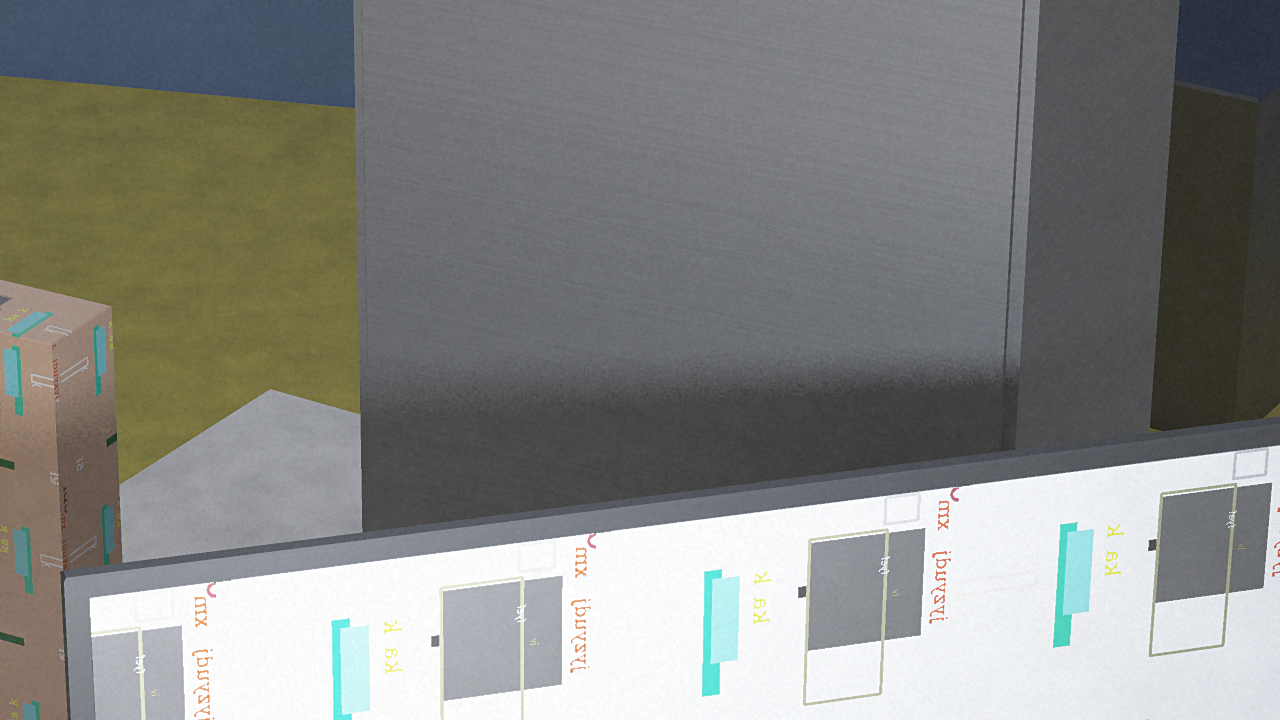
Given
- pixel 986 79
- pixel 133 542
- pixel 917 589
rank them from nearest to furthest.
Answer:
pixel 917 589 → pixel 986 79 → pixel 133 542

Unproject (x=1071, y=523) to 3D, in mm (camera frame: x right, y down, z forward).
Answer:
(167, 63, 1683)

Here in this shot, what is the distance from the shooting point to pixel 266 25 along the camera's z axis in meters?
5.584

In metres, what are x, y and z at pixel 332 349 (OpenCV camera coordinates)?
(-0.350, -0.012, 4.946)

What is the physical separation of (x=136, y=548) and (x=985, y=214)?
2.622 ft

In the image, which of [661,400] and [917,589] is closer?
[917,589]

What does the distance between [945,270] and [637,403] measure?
0.183 meters

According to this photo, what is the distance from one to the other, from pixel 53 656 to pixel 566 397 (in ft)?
1.013

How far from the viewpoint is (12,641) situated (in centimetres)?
219.4

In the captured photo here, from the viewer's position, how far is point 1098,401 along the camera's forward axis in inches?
82.31

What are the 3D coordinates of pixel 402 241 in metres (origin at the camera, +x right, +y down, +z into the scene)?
(-0.114, -0.057, 2.089)

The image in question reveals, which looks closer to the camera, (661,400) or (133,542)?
(661,400)

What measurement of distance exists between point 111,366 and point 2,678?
17.6cm

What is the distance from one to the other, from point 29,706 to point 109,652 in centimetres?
63.7

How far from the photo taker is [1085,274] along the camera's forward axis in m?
2.032

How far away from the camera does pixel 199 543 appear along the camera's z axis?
2583mm

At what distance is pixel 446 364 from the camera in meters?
2.105

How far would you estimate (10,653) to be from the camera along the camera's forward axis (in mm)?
2198

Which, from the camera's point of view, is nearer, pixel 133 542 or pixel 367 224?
pixel 367 224

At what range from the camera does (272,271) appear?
16.862 feet

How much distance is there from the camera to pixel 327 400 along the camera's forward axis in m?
4.826

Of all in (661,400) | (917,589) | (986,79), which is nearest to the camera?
(917,589)

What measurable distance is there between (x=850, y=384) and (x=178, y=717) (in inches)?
19.72
